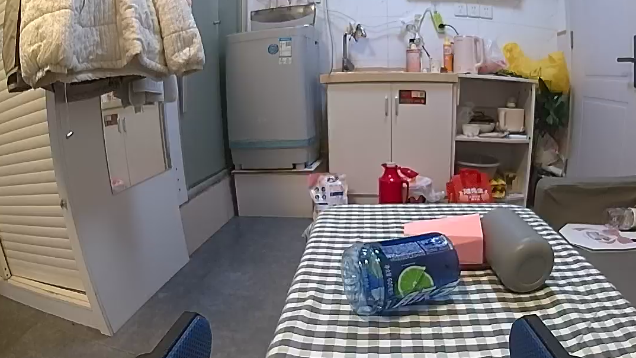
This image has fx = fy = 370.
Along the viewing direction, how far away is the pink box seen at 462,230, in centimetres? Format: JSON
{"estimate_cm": 42.7}
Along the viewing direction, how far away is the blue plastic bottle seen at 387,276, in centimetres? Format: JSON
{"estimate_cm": 33.7}
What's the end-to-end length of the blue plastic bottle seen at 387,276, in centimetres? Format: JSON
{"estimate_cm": 11.9}
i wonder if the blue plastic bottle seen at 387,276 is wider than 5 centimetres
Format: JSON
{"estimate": true}
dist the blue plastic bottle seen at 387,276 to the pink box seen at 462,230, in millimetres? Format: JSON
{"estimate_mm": 139}
